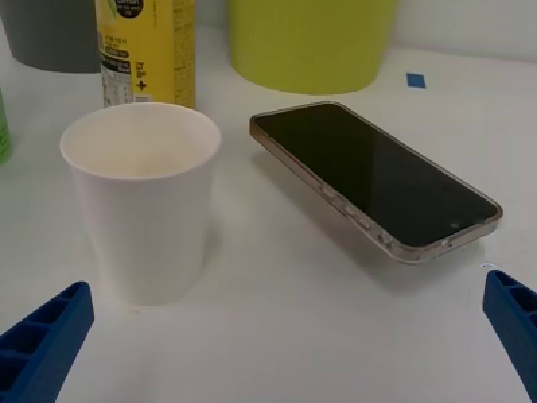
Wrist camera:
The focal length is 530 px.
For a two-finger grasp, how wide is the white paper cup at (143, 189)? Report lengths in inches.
2.3
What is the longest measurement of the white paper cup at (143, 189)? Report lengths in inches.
3.9
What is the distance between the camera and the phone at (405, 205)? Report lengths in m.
0.290
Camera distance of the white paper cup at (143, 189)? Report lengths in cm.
21.8
